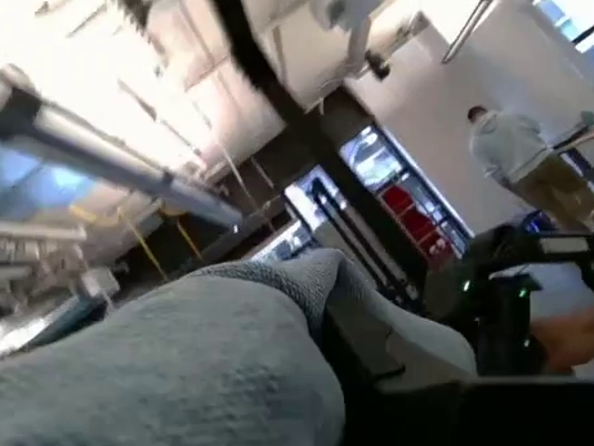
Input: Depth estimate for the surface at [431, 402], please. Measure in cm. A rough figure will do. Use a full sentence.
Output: The depth of the surface at [431, 402] is 4 centimetres.
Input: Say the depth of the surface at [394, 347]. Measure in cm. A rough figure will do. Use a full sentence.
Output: The depth at the surface at [394, 347] is 7 centimetres.
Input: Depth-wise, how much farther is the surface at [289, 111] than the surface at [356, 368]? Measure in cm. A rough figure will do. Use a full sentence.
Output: Subtracting the depth of the surface at [356, 368] from that of the surface at [289, 111] gives 56 centimetres.
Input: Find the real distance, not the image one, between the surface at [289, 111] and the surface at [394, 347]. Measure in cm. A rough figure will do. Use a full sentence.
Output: The estimated distance from the surface at [394, 347] to the surface at [289, 111] is 58 centimetres.
